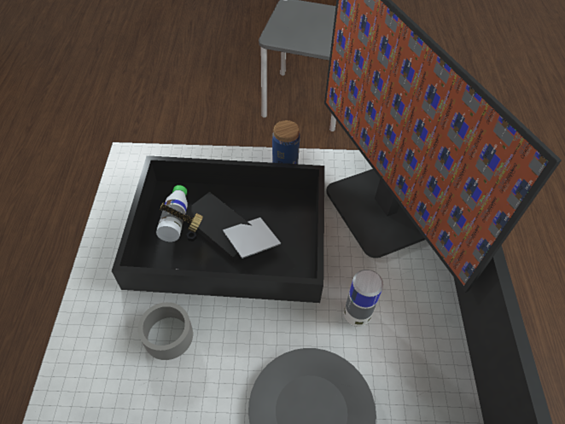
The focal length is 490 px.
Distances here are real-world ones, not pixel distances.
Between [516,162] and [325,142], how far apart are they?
1.922 metres

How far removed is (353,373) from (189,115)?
2.076 metres

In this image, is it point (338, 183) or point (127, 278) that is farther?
point (338, 183)

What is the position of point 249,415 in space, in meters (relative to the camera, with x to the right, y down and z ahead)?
(-0.056, 0.344, 0.811)

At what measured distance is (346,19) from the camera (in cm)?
95.5

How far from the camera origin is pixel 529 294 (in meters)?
2.045

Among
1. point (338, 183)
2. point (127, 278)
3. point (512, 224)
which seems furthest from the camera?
point (338, 183)

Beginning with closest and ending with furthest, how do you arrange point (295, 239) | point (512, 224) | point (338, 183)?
point (512, 224), point (295, 239), point (338, 183)

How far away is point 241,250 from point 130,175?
36.5 cm

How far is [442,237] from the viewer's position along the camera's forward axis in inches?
34.95

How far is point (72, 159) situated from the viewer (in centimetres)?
244.7

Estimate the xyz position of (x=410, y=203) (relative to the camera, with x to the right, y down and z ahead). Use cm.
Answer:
(25.0, -1.6, 95.2)

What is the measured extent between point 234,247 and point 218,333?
0.181 metres

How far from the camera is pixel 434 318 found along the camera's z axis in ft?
3.106

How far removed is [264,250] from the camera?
3.374 feet

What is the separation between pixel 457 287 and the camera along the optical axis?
982 mm

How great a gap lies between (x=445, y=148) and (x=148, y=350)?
623 mm

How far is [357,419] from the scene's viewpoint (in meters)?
0.820

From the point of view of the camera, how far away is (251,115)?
105.18 inches

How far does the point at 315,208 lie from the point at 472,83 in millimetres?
480

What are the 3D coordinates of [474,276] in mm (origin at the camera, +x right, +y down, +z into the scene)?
(329, 111, 835)

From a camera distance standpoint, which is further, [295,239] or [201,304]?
[295,239]
